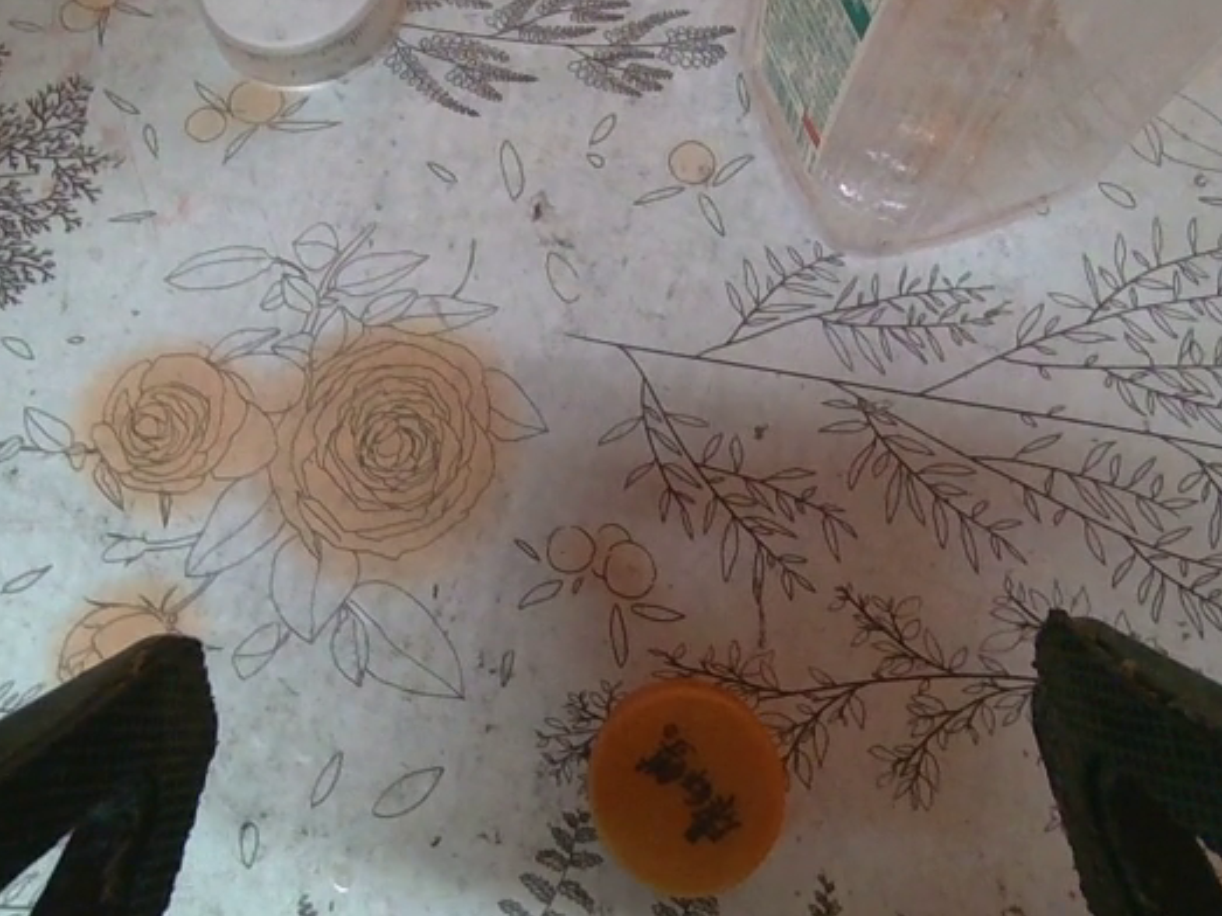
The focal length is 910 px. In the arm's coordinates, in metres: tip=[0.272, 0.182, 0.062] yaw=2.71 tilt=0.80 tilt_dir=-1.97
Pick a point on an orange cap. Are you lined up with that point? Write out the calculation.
Orange cap: pixel (690, 788)
Spot straight below the gripper: (633, 677)
Gap right in the image ≈ 0.008 m
Gap up in the image ≈ -0.016 m
Image right, in the arm's axes = (cos(yaw), sin(yaw)) = (cos(2.71), sin(2.71)) = (-0.908, 0.418)
Image up, in the arm's axes = (-sin(yaw), cos(yaw)) = (-0.418, -0.908)
Move = gap right * image right + gap up * image up = 0.008 * (-0.908, 0.418) + (-0.016) * (-0.418, -0.908) = (-0.001, 0.018) m
Target = tip + move = (0.272, 0.182) + (-0.001, 0.018) = (0.271, 0.200) m
Length of the move = sqrt((-0.001)^2 + 0.018^2) = 0.018 m
Lined up (within 0.02 m)? 0.018 < 0.02, so yes
